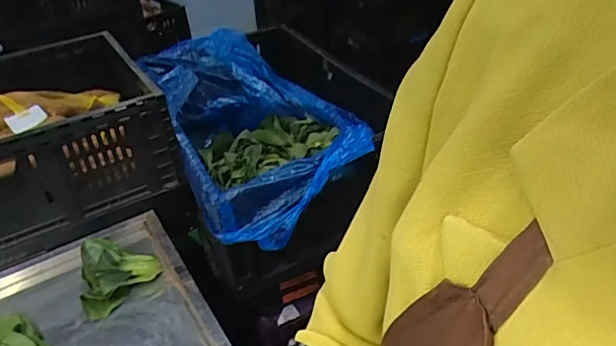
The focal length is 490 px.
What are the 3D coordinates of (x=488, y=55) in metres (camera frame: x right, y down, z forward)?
(0.083, -0.054, 0.225)

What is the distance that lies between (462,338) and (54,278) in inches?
30.21

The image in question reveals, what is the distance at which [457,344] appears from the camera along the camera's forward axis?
21.3 centimetres

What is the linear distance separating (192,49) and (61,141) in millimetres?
463

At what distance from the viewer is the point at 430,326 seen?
23.0cm

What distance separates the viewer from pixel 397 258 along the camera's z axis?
0.826 ft

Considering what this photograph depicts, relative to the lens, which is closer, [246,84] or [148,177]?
[148,177]

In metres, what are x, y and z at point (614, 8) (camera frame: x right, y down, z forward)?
(0.116, -0.062, 0.185)

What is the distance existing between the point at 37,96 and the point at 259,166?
16.46 inches

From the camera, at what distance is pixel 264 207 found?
747 mm

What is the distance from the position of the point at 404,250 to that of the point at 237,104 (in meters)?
0.944

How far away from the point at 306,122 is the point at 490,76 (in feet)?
3.020

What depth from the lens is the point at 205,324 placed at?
68.5cm

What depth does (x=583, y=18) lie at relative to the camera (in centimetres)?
19.3

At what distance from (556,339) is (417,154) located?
0.403 feet

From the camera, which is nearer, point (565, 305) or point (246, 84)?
point (565, 305)

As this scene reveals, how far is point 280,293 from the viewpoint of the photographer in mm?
983

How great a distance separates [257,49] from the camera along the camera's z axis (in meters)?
1.212

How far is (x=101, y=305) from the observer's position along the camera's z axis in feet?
2.349

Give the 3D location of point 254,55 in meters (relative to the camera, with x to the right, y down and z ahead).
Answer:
(-0.130, -0.283, 1.182)

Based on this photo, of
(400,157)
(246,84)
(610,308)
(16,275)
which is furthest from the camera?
(246,84)

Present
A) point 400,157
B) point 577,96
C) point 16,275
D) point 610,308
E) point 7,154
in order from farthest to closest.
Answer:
point 16,275 > point 7,154 > point 400,157 > point 577,96 > point 610,308

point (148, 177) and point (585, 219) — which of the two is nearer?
point (585, 219)
